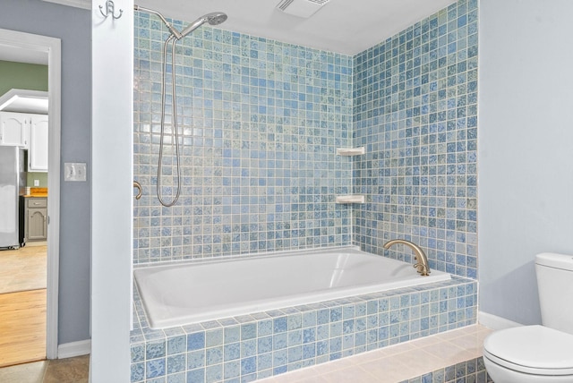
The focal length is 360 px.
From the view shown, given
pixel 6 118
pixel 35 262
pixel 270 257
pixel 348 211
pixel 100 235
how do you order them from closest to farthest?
pixel 100 235, pixel 270 257, pixel 348 211, pixel 35 262, pixel 6 118

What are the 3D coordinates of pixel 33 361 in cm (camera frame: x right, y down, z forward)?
(-159, 107, 225)

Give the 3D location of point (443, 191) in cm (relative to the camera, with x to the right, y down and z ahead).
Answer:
(103, 0, 233)

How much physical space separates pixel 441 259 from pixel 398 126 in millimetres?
1003

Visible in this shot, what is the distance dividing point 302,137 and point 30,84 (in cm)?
417

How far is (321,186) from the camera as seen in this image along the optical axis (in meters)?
3.00

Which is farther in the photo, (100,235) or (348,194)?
(348,194)

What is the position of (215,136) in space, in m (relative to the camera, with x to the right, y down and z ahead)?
(-0.51, -0.40, 2.58)

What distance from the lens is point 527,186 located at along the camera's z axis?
1.89m

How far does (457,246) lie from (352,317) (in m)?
0.99

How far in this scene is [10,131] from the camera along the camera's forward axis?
5871 millimetres

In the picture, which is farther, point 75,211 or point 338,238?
point 338,238

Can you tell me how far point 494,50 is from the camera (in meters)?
2.05

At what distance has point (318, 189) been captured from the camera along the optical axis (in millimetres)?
2980

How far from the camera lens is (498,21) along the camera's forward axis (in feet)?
6.68

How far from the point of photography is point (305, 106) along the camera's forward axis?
290 centimetres

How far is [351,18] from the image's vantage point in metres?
2.46

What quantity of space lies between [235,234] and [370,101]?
5.04 ft

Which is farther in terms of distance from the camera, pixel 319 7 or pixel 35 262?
pixel 35 262

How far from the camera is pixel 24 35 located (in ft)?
7.18

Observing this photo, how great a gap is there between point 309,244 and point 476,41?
1826mm

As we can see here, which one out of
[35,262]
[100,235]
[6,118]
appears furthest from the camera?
[6,118]

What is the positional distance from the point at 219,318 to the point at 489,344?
109 cm
